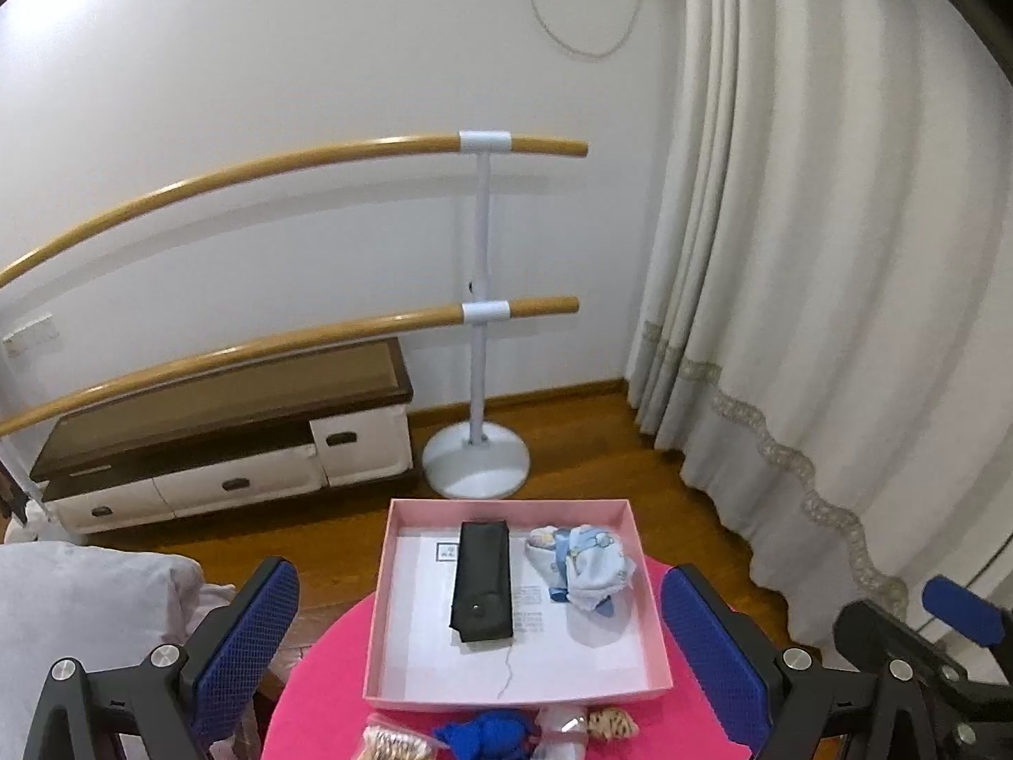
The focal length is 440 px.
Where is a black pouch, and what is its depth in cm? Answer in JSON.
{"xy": [482, 584], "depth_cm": 45.3}
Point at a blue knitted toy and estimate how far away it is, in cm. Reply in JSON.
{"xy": [487, 745], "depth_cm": 32.1}
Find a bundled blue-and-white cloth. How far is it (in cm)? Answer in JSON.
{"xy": [581, 567], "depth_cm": 43.6}
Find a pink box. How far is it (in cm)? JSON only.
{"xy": [616, 692], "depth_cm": 37.9}
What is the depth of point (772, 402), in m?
1.07
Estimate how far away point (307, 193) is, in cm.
101.7
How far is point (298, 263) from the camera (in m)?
1.14
